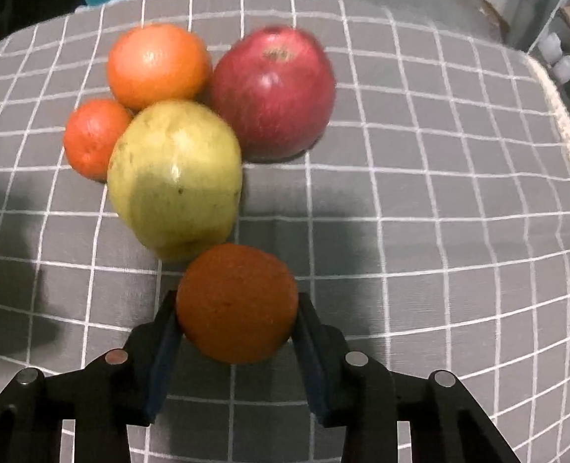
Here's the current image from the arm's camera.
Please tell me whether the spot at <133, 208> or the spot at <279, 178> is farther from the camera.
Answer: The spot at <279, 178> is further.
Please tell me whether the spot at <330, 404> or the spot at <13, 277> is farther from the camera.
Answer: The spot at <13, 277> is further.
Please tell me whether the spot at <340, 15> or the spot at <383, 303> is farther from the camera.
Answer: The spot at <340, 15> is further.
